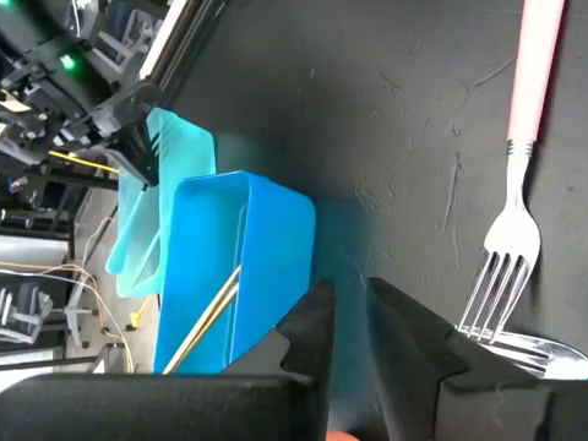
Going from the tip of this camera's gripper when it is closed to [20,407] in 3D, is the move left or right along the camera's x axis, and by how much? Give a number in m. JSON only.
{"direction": "left", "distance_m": 0.039}

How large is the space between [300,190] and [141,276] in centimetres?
22.6

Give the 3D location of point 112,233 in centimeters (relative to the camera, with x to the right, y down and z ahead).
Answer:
(-162.1, 11.5, 360.6)

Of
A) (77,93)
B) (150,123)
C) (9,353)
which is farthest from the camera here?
(9,353)

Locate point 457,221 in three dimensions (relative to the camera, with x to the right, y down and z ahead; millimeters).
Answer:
(90, 0, 214)

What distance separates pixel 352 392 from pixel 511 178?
16.5cm

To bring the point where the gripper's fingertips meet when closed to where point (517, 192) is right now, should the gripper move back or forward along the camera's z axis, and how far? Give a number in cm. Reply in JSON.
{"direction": "forward", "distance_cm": 7.7}

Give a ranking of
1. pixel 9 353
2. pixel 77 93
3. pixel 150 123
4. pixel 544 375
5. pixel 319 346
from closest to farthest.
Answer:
pixel 319 346 → pixel 544 375 → pixel 77 93 → pixel 150 123 → pixel 9 353

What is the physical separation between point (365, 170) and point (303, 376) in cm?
22.8

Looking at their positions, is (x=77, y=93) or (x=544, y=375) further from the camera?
(x=77, y=93)

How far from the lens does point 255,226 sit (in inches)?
10.38

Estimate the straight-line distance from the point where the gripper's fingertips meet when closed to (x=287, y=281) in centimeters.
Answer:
17.9

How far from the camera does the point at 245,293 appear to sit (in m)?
0.26

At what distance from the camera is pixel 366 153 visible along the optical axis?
0.27m

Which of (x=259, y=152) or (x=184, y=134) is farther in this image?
(x=184, y=134)

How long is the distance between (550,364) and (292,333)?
158 mm

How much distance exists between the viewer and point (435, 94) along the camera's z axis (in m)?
0.24

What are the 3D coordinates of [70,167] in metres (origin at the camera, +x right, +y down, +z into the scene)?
(-1.495, -0.357, 2.713)

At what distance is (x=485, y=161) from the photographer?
206 millimetres

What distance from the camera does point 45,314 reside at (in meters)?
3.66

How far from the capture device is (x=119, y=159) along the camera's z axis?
1.345 ft

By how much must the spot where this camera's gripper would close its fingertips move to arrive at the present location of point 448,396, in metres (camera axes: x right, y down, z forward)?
(0.007, 0.005, -0.053)

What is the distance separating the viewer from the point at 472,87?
21.7 cm

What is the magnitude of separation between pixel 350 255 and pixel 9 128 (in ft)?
0.96

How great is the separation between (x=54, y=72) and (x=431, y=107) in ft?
1.03

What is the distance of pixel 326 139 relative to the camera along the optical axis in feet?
1.01

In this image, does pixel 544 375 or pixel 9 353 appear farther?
pixel 9 353
